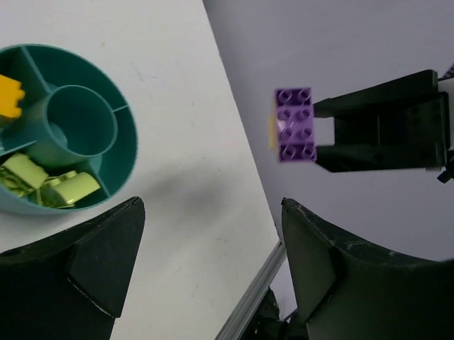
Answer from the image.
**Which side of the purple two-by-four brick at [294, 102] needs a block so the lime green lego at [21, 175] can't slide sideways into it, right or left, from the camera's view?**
left

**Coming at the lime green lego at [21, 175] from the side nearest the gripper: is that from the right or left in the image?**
right

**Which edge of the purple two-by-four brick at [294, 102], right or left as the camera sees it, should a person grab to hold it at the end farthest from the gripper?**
right

